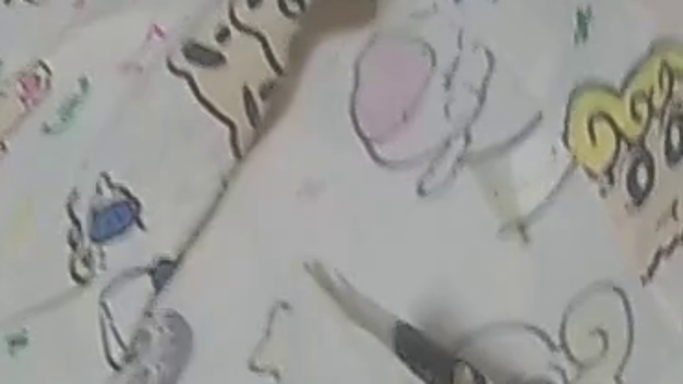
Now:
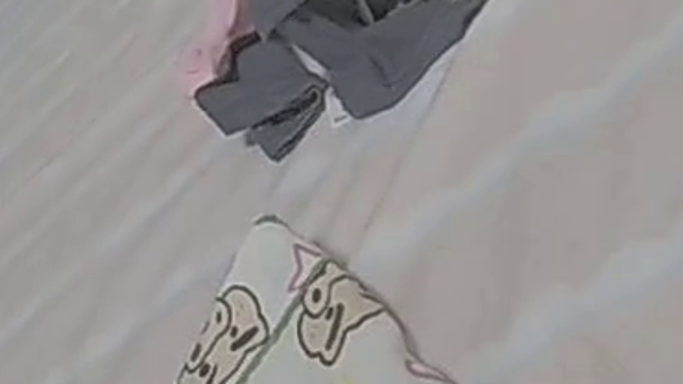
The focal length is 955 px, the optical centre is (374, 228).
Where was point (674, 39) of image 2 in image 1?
out of view
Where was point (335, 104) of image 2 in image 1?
out of view
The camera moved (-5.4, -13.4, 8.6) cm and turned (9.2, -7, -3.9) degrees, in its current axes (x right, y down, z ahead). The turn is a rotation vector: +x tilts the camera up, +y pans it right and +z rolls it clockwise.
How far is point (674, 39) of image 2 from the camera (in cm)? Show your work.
In image 1: out of view, so can't triangulate
Depth ≈ 30.8 cm
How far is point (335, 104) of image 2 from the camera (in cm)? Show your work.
In image 1: out of view, so can't triangulate
Depth ≈ 42.0 cm
